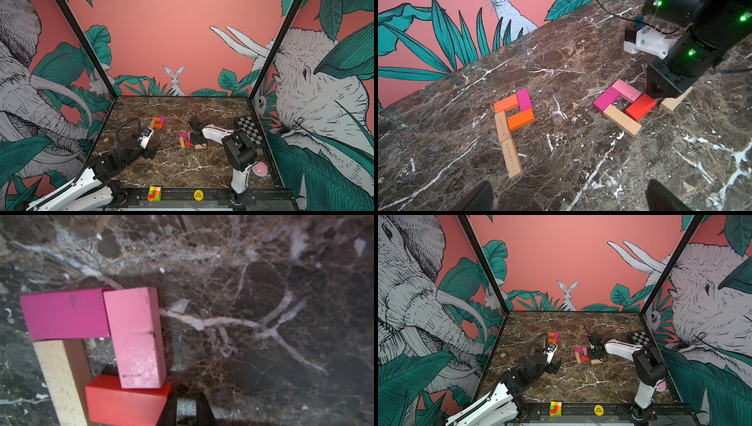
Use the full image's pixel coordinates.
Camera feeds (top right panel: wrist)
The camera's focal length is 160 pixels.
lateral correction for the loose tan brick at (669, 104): right
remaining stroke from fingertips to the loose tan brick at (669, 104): 0.221 metres
